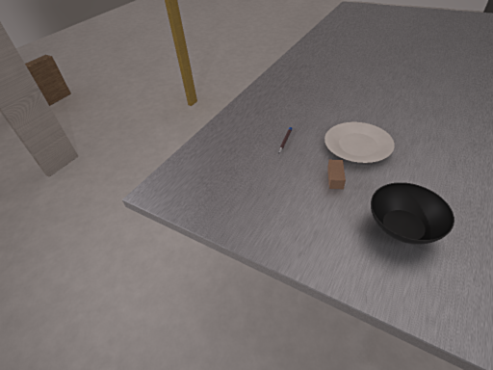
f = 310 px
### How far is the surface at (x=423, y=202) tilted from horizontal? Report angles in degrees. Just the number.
54

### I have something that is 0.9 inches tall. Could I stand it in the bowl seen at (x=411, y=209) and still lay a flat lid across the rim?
Yes.

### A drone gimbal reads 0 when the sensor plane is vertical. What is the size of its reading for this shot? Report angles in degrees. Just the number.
45

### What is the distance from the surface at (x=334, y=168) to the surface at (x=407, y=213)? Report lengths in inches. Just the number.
7.3

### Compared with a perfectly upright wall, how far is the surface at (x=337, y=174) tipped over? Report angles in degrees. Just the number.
89

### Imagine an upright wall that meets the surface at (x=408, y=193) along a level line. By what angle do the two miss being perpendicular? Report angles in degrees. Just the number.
60

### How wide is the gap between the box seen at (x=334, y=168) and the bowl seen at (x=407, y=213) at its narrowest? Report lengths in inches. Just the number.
3.0

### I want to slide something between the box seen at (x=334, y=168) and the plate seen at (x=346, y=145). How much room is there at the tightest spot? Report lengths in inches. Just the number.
0.8

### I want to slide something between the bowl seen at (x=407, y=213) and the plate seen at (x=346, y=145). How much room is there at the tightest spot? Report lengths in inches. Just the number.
4.6

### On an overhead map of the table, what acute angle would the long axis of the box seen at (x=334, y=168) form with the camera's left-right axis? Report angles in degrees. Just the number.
83

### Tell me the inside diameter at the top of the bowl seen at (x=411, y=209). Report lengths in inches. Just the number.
5.7

